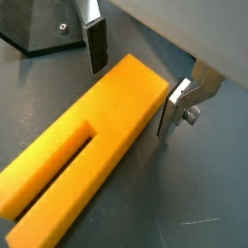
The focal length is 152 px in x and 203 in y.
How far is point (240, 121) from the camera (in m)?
0.150
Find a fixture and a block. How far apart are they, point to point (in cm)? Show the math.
Fixture: at (40, 30), depth ≈ 20.5 cm
Block: at (87, 166), depth ≈ 10.8 cm
Difference across the image ≈ 14.7 cm
Depth difference = 20.5 - 10.8 = 9.7 cm
Distance = √(difference across the image² + depth difference²) = √(14.7² + 9.7²) = 17.6 cm
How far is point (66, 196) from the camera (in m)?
0.099
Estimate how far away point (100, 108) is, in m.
0.131
